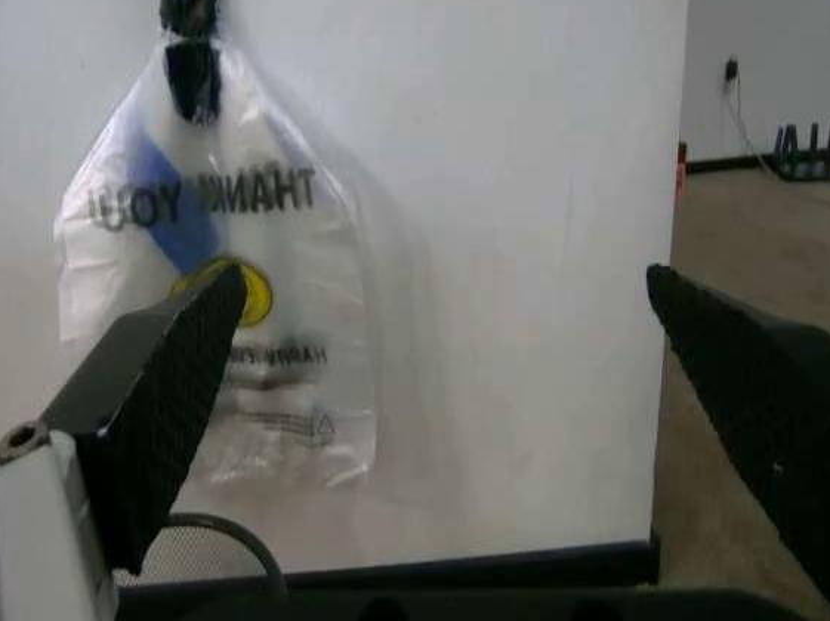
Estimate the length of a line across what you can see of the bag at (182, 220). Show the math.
True size ~ 30.0 cm
Edge pixels: (54, 227), (357, 212)
Apparent size = sqrt((357 - 54)**2 + (227 - 212)**2) = 303 px
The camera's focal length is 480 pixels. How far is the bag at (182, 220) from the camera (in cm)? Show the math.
Distance from the camera = focal length * true size / apparent size = 480 * 30.0 / 303 = 47.5 cm
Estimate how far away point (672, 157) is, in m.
0.515
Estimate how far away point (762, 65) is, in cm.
230.9
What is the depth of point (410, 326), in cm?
55.3
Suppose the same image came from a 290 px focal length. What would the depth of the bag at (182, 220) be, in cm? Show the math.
Distance from the camera = focal length * true size / apparent size = 290 * 30.0 / 303 = 28.7 cm
